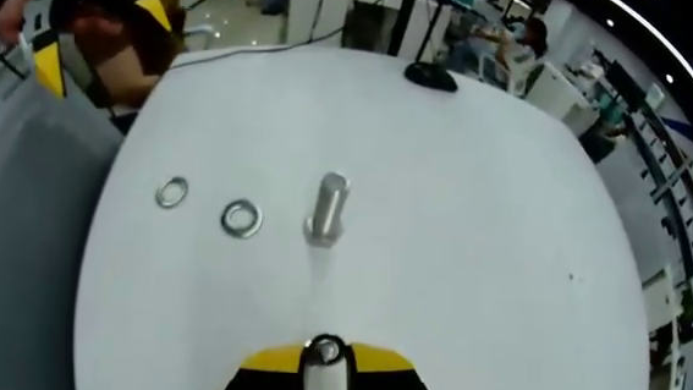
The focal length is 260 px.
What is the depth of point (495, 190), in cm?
27.9
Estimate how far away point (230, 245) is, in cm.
20.4
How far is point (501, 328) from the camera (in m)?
0.194
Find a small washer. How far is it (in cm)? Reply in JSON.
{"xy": [245, 207], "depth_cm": 22.1}
